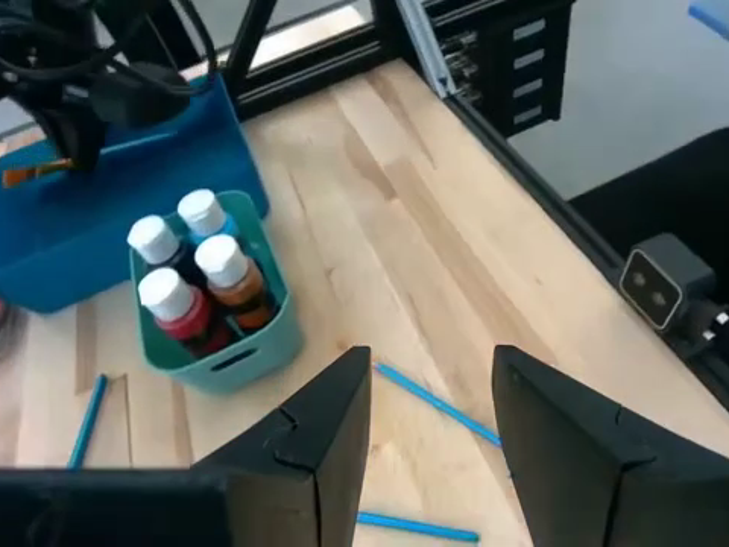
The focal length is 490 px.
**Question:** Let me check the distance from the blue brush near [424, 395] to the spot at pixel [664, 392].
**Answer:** 14.9cm

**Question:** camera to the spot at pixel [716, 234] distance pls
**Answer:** 50.8cm

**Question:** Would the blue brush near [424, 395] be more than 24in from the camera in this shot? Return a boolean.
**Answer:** False

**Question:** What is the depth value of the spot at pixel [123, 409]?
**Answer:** 37.9cm

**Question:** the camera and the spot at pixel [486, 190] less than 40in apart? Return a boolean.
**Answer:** True

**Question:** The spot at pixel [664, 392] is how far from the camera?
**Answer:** 29.1cm

